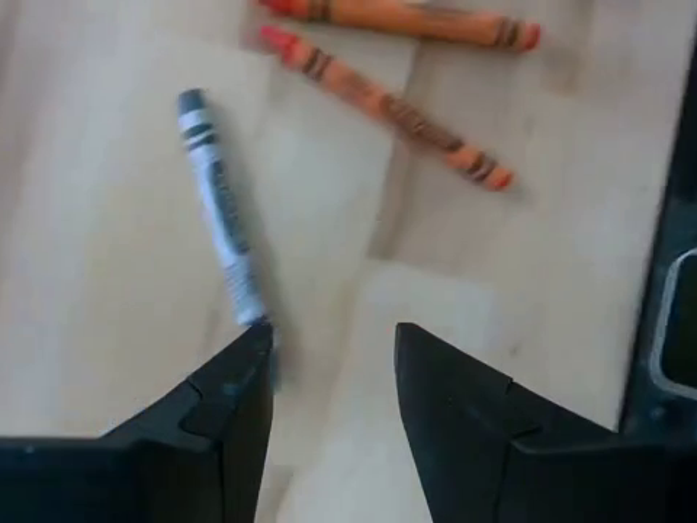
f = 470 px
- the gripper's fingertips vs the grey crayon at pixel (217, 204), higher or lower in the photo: Lower.
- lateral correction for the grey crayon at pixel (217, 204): Left.
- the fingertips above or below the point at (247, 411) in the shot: Above.
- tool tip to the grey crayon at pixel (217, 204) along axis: 1.7 in.
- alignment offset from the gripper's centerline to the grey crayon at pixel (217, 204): Left by 1.4 in and up by 0.9 in.
